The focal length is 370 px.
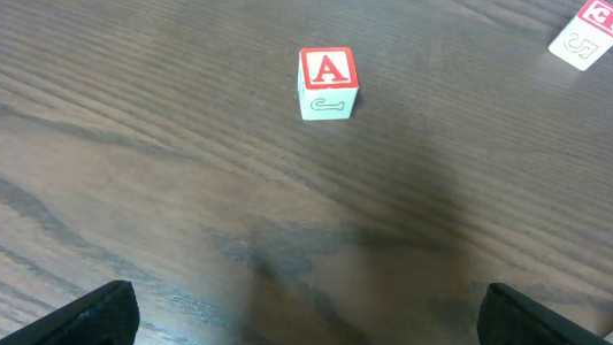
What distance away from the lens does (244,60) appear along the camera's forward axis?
243mm

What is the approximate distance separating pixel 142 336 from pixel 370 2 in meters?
0.258

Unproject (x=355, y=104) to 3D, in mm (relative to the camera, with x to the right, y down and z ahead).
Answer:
(31, -43, 234)

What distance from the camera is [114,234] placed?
0.623ft

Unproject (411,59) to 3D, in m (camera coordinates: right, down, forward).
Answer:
(0.071, -0.077, 0.254)

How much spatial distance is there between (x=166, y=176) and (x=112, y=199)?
0.030 m

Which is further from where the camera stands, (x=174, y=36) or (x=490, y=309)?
(x=174, y=36)

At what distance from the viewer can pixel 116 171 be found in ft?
0.670

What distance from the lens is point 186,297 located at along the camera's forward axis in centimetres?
17.9

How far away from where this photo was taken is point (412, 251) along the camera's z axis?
19.6 cm

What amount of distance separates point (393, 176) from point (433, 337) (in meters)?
0.085

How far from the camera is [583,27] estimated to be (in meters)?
0.242

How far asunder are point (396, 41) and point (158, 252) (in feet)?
0.667

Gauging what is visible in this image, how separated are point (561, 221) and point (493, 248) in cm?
4.6

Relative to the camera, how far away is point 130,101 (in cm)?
22.4

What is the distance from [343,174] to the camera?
213 mm

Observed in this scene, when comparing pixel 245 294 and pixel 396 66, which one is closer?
pixel 245 294

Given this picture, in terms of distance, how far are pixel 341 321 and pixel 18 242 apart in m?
0.165

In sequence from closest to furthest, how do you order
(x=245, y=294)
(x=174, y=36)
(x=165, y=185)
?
1. (x=245, y=294)
2. (x=165, y=185)
3. (x=174, y=36)

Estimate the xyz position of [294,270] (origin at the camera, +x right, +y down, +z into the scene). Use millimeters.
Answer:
(-6, 49, 188)

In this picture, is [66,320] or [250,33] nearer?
[66,320]

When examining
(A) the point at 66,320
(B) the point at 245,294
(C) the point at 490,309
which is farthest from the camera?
(B) the point at 245,294

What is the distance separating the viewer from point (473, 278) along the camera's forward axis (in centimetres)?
19.2
